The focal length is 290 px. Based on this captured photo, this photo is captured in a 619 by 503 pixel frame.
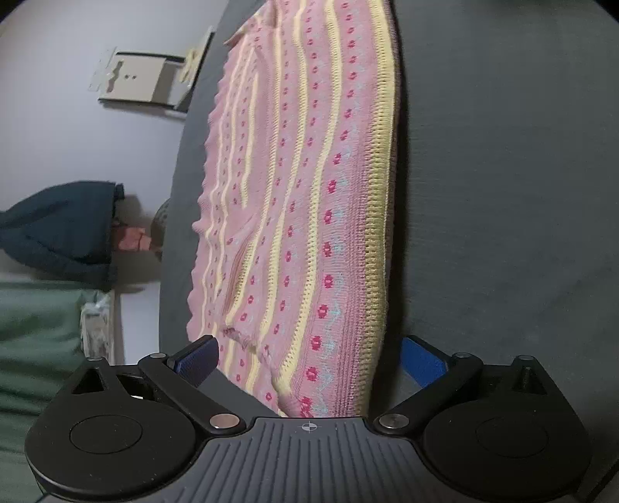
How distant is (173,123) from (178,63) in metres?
0.411

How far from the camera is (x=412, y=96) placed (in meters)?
0.147

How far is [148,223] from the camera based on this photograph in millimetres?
1555

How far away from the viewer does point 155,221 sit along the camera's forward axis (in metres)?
1.556

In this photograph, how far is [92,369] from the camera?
0.242ft

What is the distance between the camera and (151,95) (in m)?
1.302

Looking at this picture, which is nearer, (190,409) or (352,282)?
(190,409)

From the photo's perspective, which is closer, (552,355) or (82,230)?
(552,355)

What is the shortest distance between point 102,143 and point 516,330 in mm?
1900

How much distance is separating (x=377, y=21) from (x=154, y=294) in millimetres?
1524

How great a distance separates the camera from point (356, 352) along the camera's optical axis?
0.144 metres

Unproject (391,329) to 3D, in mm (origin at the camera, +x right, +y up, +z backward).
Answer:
(44, -36, -153)

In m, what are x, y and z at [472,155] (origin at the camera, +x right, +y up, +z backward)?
(0.079, 0.053, -0.120)

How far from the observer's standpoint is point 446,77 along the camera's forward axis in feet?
0.420

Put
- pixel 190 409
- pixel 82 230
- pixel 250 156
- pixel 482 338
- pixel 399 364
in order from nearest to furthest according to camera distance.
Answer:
1. pixel 190 409
2. pixel 482 338
3. pixel 399 364
4. pixel 250 156
5. pixel 82 230

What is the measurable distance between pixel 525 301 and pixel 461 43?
147mm

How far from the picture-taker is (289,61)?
24.2cm
